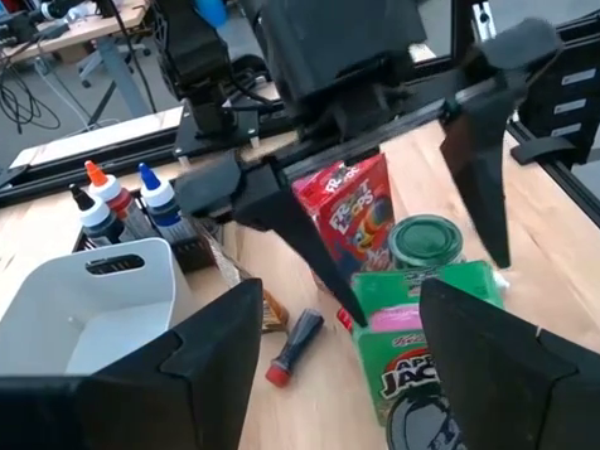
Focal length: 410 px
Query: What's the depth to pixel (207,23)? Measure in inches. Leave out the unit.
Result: 19.4
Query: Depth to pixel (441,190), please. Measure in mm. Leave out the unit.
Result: 436
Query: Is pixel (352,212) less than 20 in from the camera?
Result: Yes
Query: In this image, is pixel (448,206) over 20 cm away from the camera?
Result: Yes
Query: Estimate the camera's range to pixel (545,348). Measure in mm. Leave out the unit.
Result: 66
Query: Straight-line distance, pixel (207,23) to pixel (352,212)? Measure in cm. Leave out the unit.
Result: 33.4
